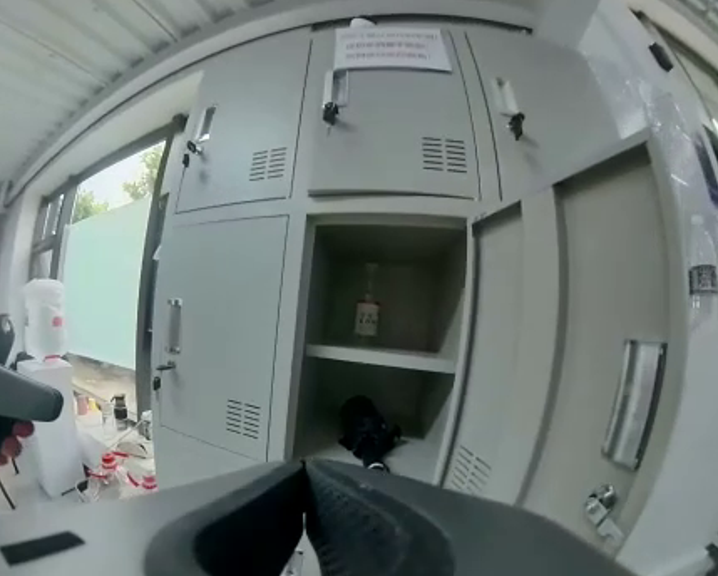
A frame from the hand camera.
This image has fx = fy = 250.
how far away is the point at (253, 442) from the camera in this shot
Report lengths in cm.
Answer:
34 centimetres
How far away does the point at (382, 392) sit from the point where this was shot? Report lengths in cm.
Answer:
72 centimetres
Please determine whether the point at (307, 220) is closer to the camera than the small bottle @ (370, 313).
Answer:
Yes
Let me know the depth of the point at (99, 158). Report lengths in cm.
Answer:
152 centimetres
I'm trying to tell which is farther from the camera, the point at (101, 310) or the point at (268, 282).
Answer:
The point at (101, 310)
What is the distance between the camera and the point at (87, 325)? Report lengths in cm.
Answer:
139 centimetres
